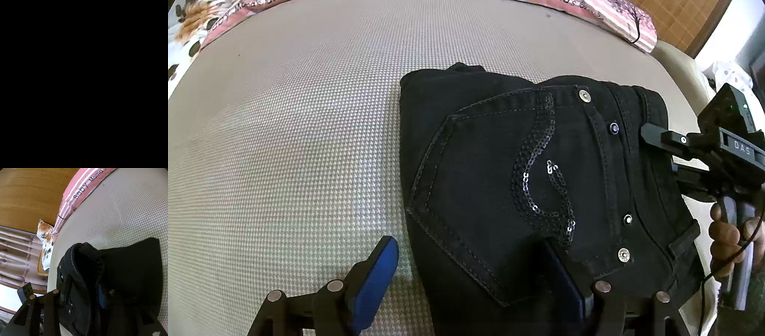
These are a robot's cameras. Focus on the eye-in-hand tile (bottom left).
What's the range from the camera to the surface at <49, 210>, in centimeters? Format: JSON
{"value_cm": 62.0}
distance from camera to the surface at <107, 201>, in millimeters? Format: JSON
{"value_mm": 162}
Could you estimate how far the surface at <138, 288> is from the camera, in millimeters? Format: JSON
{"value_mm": 69}
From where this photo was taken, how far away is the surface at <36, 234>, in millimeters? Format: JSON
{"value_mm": 1123}
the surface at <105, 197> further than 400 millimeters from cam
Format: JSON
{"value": false}
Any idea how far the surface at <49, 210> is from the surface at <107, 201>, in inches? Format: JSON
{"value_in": 25.7}
